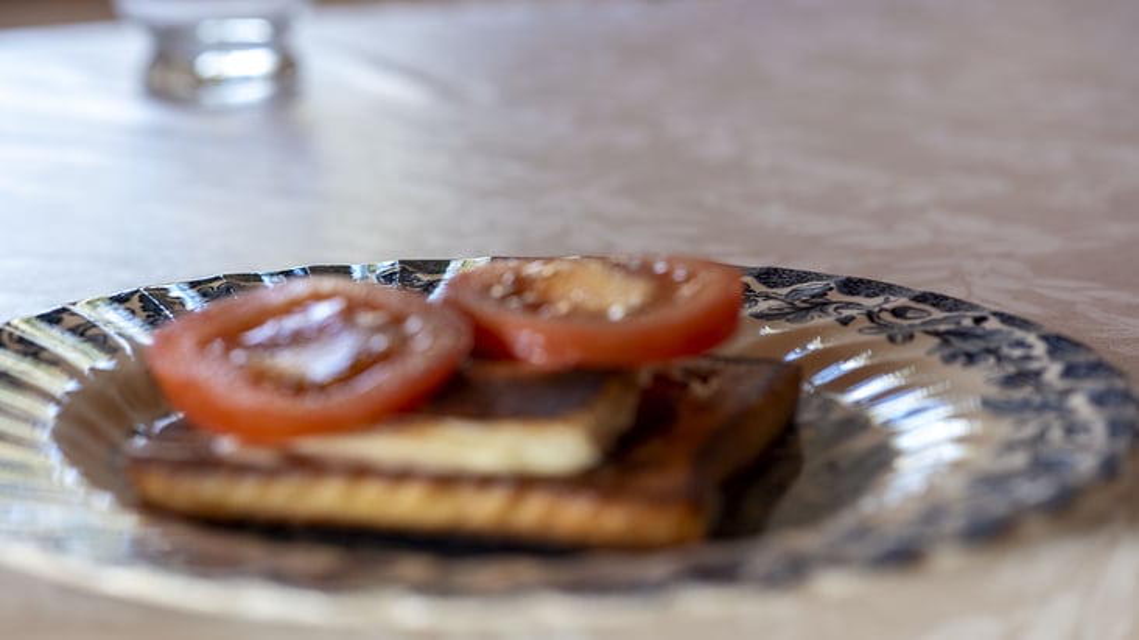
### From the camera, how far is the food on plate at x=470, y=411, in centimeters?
40.4 centimeters.

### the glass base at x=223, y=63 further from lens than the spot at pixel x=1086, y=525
Yes.

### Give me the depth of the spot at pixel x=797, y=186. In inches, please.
28.8 inches.

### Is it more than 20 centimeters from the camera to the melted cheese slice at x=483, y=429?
Yes.

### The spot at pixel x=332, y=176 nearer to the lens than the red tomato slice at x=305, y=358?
No.

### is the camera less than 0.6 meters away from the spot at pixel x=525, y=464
Yes.

